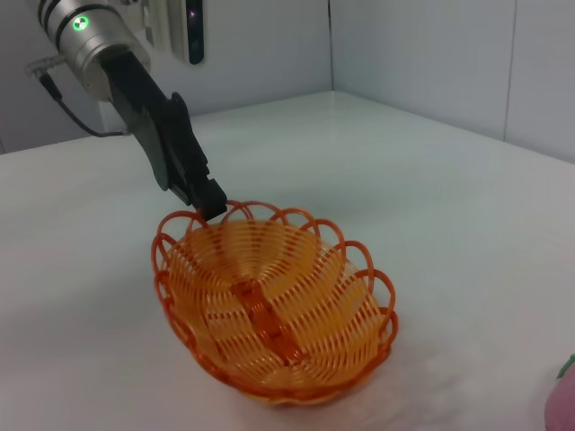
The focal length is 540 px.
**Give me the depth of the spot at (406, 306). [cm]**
The spot at (406, 306) sits about 36.6 centimetres away.

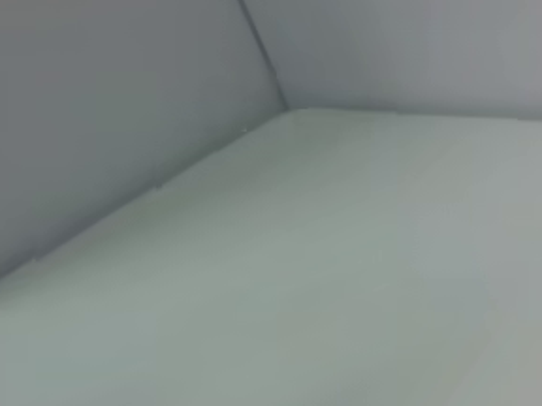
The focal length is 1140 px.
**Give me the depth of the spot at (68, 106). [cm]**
The spot at (68, 106) sits about 89.9 centimetres away.

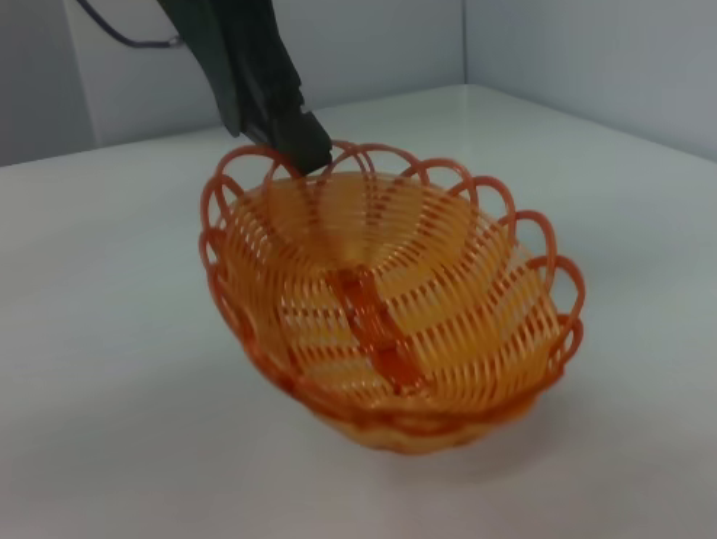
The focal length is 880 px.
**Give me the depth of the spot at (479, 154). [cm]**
The spot at (479, 154) sits about 73.6 centimetres away.

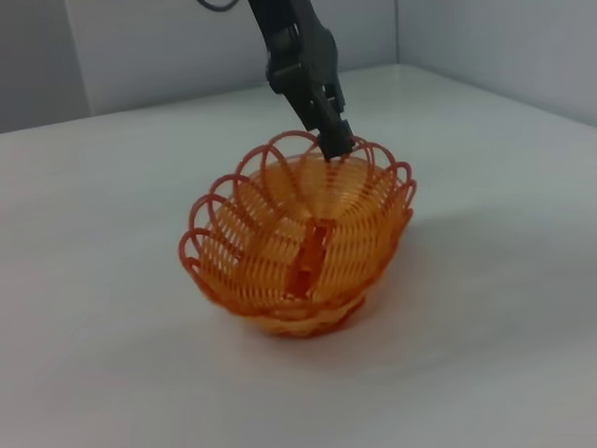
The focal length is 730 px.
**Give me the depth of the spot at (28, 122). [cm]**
The spot at (28, 122) sits about 125.0 centimetres away.

